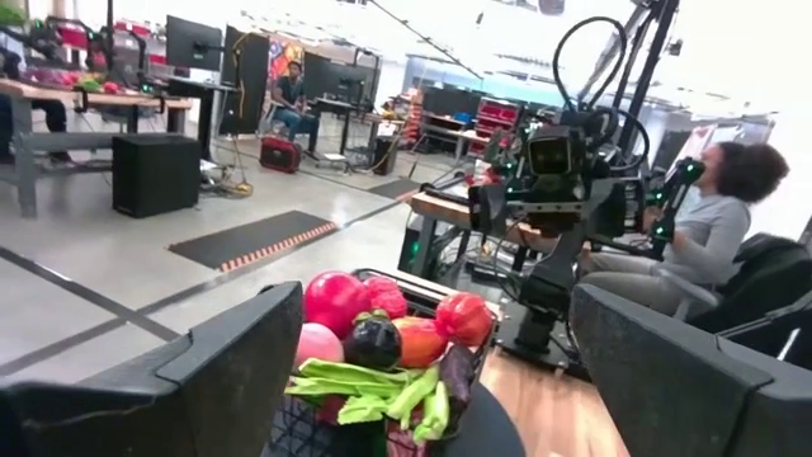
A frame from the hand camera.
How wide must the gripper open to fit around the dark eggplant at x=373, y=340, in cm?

5.9

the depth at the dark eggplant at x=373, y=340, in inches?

16.8

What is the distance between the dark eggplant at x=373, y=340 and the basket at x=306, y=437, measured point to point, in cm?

15.0

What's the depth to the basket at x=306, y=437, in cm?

46.4

